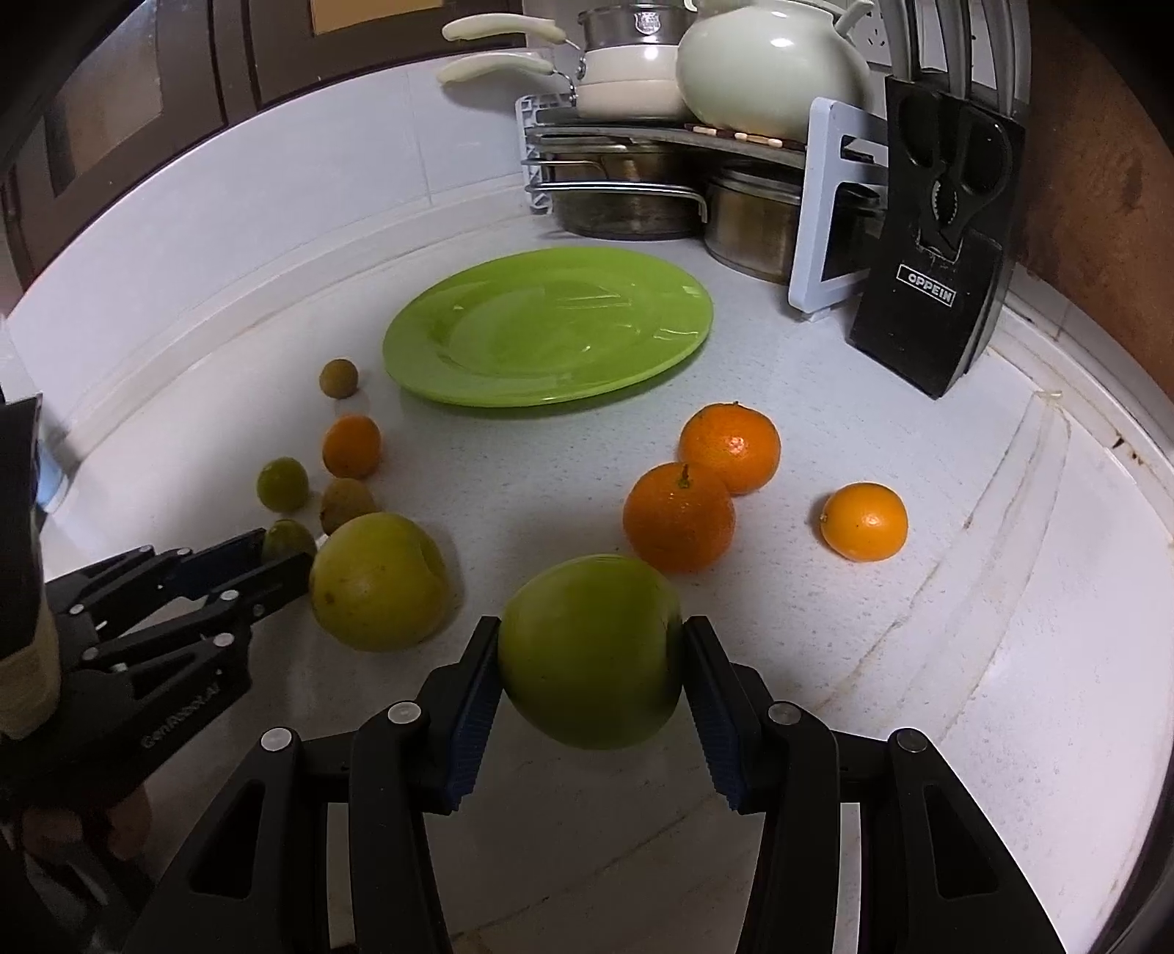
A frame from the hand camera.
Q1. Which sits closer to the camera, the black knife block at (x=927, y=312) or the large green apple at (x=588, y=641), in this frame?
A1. large green apple

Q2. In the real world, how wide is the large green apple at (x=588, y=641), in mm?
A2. 41

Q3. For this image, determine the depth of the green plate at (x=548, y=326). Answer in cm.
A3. 28.8

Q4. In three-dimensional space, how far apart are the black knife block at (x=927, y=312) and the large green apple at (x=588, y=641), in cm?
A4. 28.4

